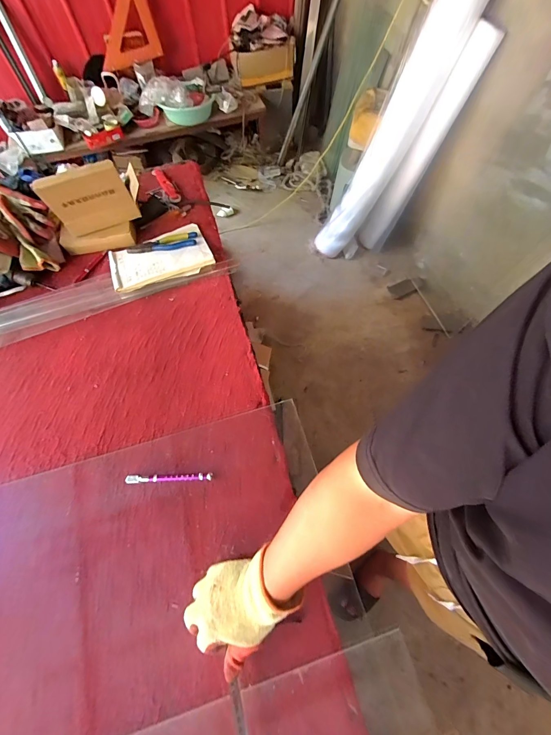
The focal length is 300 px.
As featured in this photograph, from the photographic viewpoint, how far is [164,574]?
547mm

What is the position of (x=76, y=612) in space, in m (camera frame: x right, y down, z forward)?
(-0.341, 0.420, 0.523)

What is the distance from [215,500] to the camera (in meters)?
0.584

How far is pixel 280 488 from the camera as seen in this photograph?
1.971ft

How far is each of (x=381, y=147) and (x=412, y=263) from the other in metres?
0.719

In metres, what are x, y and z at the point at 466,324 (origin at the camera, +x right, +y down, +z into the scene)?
(1.073, -0.244, 1.710)

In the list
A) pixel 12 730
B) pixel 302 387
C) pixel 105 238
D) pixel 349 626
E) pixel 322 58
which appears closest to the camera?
pixel 12 730

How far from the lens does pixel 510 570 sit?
0.801 ft

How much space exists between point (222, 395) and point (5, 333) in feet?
1.914

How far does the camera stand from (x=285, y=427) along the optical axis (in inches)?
56.65

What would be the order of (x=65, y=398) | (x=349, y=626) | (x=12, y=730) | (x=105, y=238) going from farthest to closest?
1. (x=349, y=626)
2. (x=105, y=238)
3. (x=65, y=398)
4. (x=12, y=730)

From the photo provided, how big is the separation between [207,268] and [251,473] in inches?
20.94

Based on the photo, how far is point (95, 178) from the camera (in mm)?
730

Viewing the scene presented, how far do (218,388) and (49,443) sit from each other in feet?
1.231

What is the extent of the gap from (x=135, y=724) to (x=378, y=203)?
7.127ft

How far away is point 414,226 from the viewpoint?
1.906m

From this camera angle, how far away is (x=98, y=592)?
0.538 metres

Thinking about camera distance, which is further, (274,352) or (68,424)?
(274,352)

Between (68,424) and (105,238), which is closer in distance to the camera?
(68,424)

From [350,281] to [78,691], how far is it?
1.907m

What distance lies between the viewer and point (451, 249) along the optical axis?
2.023 metres

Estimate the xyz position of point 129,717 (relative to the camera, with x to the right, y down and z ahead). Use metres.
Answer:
(-0.222, 0.532, 0.463)

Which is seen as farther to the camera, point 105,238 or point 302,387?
point 302,387
